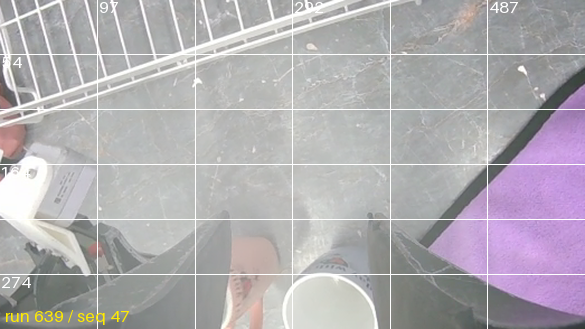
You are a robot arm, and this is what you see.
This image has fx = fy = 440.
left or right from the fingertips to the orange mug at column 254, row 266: left
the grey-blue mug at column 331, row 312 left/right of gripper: right
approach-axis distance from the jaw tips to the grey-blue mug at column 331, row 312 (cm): 4.5
